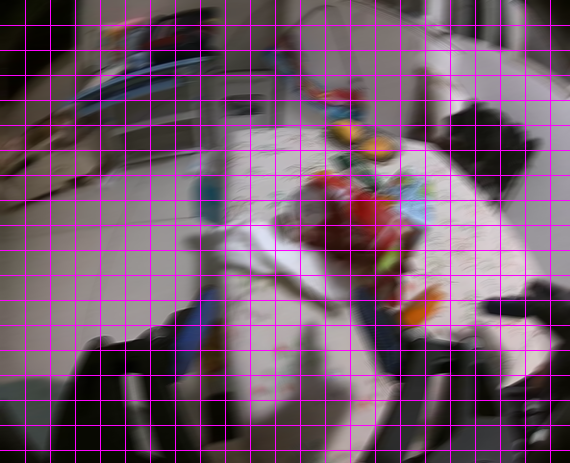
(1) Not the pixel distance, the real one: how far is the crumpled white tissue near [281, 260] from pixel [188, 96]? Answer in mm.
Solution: approximately 1271 mm
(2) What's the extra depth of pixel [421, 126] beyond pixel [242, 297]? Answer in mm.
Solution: approximately 933 mm
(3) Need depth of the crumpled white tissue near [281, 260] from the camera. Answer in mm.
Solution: approximately 164 mm
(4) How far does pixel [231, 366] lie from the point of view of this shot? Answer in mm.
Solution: approximately 127 mm
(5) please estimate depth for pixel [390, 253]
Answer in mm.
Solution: approximately 118 mm
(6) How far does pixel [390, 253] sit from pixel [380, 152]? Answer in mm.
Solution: approximately 274 mm
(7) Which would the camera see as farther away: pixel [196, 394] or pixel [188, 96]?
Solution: pixel [188, 96]
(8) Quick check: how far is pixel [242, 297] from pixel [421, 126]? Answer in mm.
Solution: approximately 1502 mm
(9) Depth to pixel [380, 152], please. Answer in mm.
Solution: approximately 328 mm
